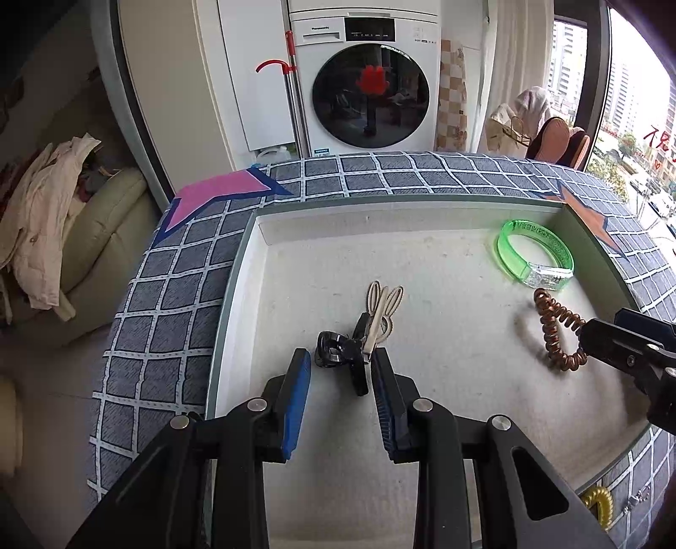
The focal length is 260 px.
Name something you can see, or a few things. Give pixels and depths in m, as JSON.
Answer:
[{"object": "shallow white tray", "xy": [366, 471], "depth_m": 0.103}, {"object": "black hair clip", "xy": [338, 353], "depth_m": 0.126}]

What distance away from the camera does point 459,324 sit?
14.7 centimetres

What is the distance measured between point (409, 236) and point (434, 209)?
0.097ft

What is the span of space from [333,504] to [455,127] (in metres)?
1.412

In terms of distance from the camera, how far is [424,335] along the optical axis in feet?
0.476

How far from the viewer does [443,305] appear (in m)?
0.156

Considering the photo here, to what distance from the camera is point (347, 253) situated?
0.622ft

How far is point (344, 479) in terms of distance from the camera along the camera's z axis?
10.2 cm

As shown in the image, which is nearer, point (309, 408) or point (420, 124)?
point (309, 408)

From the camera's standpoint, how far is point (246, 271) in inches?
6.30

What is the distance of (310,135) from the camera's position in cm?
97.8

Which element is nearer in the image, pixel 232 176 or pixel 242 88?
pixel 232 176

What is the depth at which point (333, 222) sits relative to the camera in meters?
0.191

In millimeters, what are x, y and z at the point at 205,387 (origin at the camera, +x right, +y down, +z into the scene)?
(-84, 61, 137)

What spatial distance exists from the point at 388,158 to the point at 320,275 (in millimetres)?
199

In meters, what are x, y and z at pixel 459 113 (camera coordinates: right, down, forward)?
(0.576, -0.851, 0.960)

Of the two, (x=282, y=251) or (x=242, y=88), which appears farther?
(x=242, y=88)

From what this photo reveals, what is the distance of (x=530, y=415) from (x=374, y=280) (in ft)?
0.438
